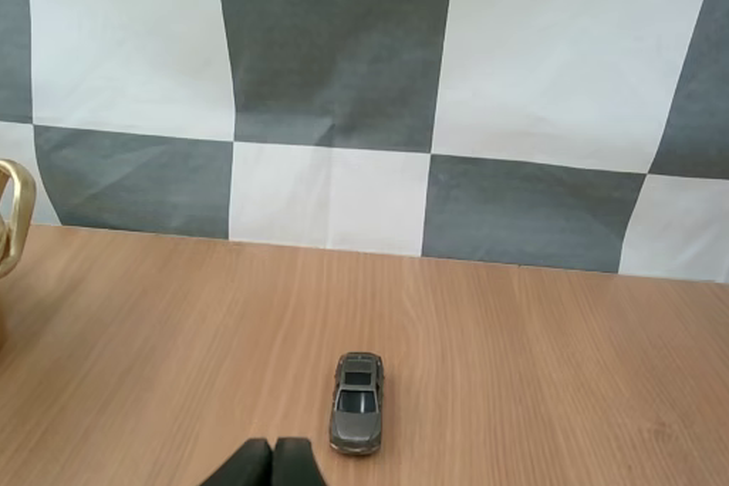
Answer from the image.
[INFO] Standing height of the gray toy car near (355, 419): 2.3 cm
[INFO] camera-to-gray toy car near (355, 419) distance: 27.3 cm
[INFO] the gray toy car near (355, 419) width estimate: 2.4 cm
